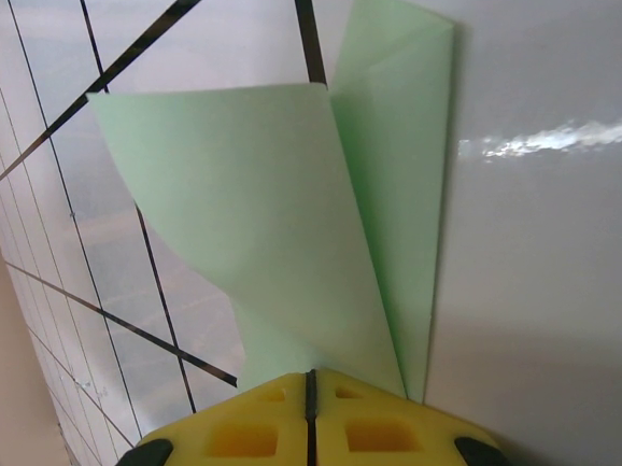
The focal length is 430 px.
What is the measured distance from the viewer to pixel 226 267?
3.25 inches

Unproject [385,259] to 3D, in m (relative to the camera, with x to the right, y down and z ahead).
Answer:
(0.012, 0.004, 0.071)

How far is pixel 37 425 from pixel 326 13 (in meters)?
0.840

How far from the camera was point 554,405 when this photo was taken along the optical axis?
0.184 ft

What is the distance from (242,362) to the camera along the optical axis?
0.395 ft

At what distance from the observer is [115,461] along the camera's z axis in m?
0.348

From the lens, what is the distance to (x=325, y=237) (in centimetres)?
7.0

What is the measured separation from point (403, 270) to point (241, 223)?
0.029m

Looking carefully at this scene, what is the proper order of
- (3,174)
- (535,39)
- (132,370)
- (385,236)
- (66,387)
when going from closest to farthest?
(535,39) → (385,236) → (132,370) → (3,174) → (66,387)

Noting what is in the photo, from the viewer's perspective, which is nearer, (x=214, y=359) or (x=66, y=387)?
(x=214, y=359)

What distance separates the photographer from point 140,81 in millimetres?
121

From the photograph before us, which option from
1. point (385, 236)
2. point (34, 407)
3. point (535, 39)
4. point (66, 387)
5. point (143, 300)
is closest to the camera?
point (535, 39)

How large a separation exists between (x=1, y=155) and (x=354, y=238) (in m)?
0.406

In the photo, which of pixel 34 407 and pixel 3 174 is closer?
pixel 3 174

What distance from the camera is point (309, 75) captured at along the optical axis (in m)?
0.073

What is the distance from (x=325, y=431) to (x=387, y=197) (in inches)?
1.48

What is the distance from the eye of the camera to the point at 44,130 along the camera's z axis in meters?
0.221

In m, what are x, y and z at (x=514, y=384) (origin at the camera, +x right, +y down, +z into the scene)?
(0.029, 0.021, 0.060)

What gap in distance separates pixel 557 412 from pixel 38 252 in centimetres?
40.0

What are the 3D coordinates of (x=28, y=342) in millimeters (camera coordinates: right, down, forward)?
(-450, 175, 661)

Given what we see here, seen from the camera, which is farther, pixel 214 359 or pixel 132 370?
pixel 132 370

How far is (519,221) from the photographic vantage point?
53 mm
